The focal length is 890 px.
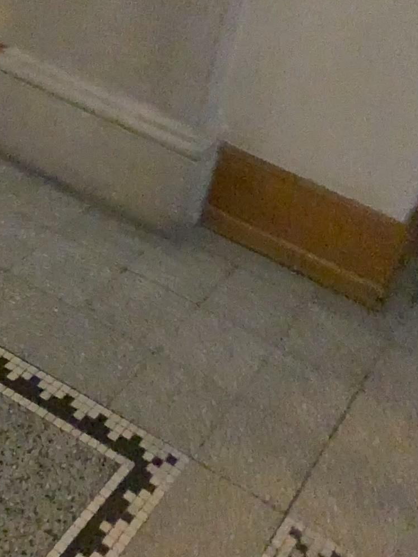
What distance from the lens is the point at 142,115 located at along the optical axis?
209 centimetres

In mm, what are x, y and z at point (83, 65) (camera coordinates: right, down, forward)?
(-301, -512, 2123)

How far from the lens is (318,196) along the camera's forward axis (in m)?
2.14

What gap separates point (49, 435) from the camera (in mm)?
1671

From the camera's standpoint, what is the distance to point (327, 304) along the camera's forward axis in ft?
7.14

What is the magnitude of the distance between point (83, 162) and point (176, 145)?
27cm

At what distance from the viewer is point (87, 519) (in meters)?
1.55

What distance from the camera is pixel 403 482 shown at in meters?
1.78

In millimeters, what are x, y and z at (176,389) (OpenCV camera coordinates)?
(-68, 229, 1839)

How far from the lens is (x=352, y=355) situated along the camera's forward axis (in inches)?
80.7

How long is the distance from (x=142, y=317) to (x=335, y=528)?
0.63 m

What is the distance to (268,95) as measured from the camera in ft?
6.83

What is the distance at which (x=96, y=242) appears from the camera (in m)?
2.17

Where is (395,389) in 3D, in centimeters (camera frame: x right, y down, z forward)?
(41, 24, 199)
